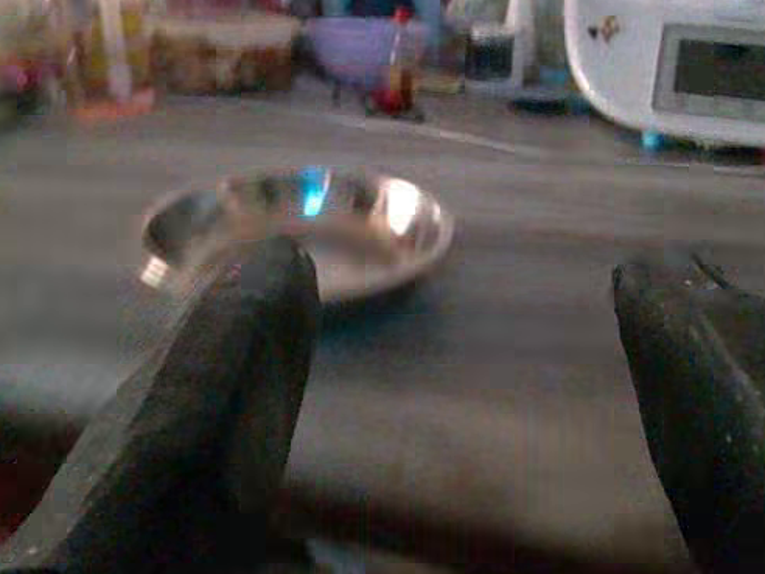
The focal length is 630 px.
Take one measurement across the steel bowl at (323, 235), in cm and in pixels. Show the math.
Physical size ≈ 13.2 cm
Endpoints: (144, 222), (450, 245)
Size in pixels = √((450 - 144)² + (245 - 222)²) = 307 px
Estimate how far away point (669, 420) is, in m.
0.08
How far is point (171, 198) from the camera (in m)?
0.29
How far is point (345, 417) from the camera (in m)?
0.20
